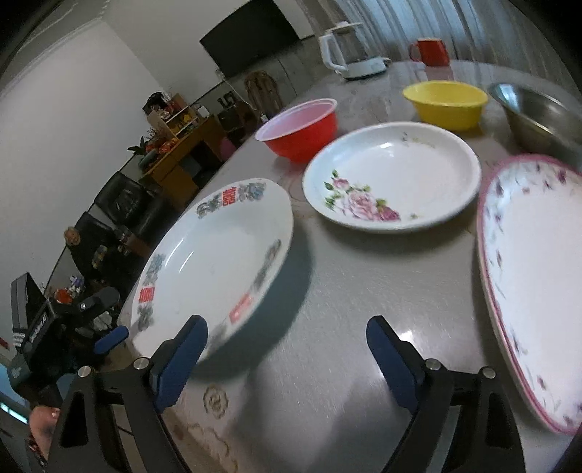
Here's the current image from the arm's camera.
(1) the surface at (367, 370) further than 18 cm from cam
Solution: Nope.
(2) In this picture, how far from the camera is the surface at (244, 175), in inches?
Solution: Roughly 13.0 in.
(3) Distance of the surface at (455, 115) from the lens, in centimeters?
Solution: Roughly 15.1 cm.
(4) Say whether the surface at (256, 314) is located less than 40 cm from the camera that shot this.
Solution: Yep.
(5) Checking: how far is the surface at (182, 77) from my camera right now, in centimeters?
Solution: Roughly 197.5 cm.
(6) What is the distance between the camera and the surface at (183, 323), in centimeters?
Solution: Roughly 18.9 cm.
